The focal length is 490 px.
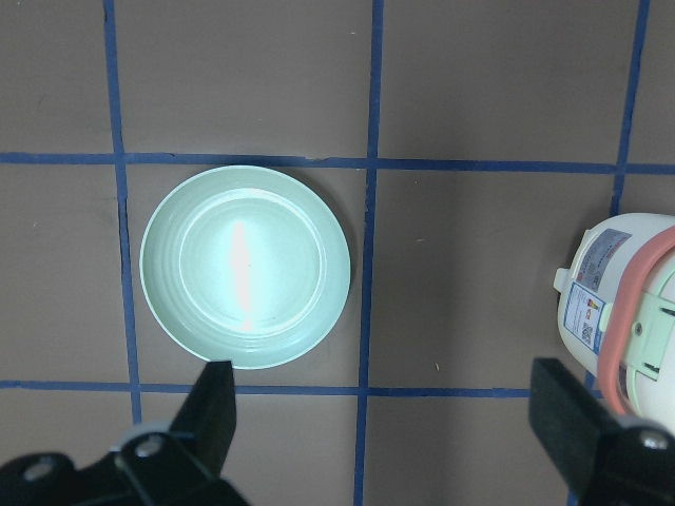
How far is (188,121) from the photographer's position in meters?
0.465

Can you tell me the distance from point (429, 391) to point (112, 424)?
0.332m

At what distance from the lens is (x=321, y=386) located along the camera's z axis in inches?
19.83

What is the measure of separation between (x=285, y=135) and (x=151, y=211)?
5.92 inches

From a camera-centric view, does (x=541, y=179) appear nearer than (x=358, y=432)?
Yes

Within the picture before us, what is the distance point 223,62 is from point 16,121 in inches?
8.11

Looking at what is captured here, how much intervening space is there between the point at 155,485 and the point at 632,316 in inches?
13.91

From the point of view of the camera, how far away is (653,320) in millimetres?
334

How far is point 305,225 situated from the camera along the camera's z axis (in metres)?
0.475

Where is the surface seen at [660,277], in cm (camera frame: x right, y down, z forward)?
(22.4, 1.8, 34.2)

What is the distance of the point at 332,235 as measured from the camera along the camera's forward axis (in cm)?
47.5

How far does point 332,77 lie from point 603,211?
11.66 inches

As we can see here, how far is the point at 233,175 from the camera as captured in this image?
465 mm

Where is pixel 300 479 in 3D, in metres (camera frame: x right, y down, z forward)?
(-0.045, 0.241, 0.517)

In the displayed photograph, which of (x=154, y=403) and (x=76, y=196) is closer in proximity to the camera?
(x=76, y=196)

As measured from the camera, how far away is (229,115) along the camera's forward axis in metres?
0.464

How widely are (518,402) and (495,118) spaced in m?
0.290

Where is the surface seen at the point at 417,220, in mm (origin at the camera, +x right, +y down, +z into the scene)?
(74, -31, 481)

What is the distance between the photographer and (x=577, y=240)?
1.594 ft

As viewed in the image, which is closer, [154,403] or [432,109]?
[432,109]

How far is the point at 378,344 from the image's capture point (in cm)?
49.8
